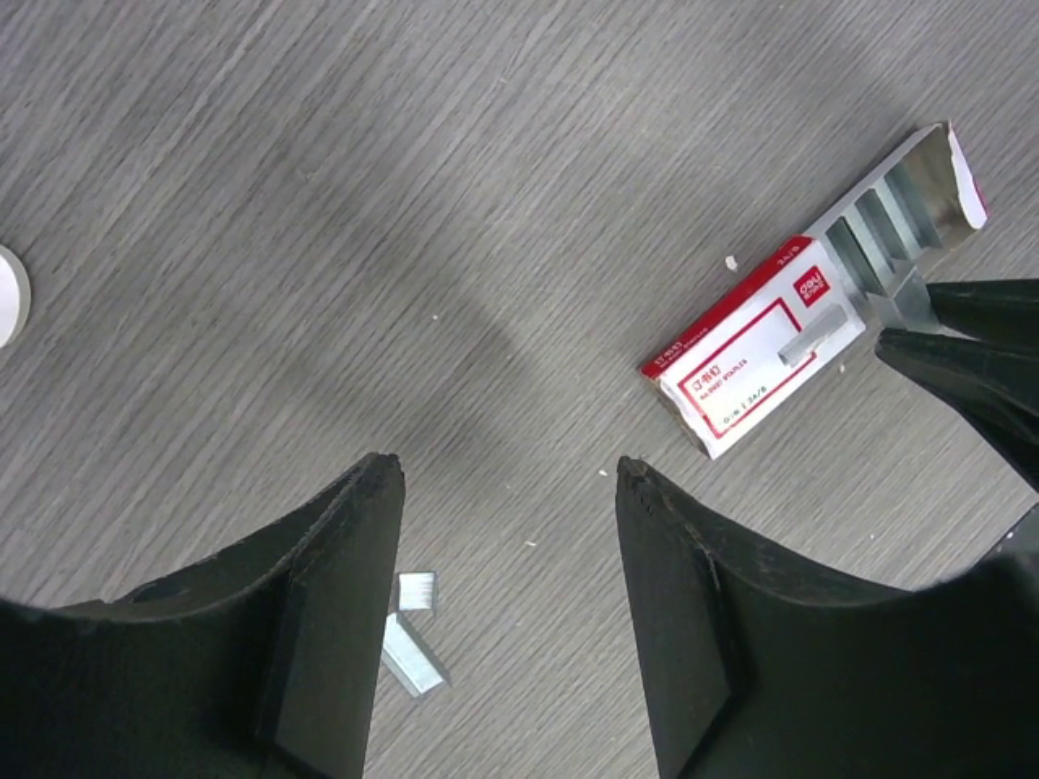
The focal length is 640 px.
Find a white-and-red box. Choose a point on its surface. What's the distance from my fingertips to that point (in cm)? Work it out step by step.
Where the fingertips would meet: pixel (506, 471), depth ≈ 14.9 cm
White-and-red box: pixel (788, 320), depth ≈ 20.0 cm
Forward = object depth − fingertip depth = 20.0 − 14.9 = 5.1 cm
Right of the fingertips ≈ 8.8 cm
Down from the fingertips ≈ -4.1 cm
Total distance = √(forward² + right² + down²) = √(5.1² + 8.8² + (-4.1)²) = 11.0 cm
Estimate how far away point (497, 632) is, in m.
0.23
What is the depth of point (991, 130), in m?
0.21
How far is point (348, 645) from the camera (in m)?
0.10
